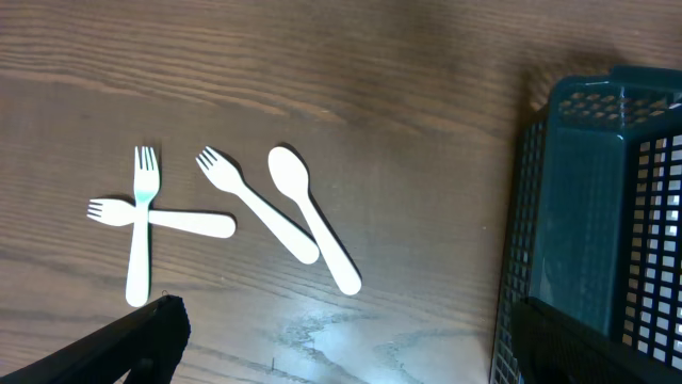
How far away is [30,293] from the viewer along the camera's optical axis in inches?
14.16

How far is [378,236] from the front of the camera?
1.121 ft

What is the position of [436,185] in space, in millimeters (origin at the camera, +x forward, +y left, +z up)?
(341, -91, 8)

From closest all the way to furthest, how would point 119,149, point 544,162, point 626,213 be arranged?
point 544,162 → point 626,213 → point 119,149

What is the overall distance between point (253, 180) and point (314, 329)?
16.0 cm

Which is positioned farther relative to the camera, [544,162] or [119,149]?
[119,149]

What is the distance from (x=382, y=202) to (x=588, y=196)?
19.7cm

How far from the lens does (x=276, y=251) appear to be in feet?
1.14

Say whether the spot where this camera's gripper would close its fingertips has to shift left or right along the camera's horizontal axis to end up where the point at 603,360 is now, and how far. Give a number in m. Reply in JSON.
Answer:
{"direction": "right", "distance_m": 0.046}

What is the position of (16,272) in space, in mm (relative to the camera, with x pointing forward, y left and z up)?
(362, 345, -84)

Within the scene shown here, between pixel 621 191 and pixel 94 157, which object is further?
pixel 94 157

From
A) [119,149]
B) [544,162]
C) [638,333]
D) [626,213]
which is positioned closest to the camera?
[544,162]

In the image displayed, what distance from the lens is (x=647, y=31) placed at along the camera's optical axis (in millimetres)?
337

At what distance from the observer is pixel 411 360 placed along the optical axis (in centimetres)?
33.4

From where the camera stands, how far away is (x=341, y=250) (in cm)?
34.1

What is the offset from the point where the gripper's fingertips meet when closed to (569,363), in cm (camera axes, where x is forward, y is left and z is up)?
(-2.7, -4.6, 0.0)

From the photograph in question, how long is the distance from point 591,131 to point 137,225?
45.9cm

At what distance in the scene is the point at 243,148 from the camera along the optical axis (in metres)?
0.35

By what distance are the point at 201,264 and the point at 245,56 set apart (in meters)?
0.22

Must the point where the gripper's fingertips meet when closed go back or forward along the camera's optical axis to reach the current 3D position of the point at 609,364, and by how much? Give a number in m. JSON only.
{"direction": "back", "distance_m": 0.037}

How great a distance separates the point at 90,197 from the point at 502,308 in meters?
0.43

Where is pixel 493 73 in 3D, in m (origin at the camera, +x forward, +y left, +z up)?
(0.344, -0.150, 0.119)

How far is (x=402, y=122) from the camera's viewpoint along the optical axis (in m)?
0.35

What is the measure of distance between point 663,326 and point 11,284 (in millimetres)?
613

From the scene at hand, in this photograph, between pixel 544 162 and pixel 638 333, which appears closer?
pixel 544 162

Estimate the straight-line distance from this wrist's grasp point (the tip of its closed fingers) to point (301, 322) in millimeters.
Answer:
267

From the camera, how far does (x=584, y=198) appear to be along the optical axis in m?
0.33
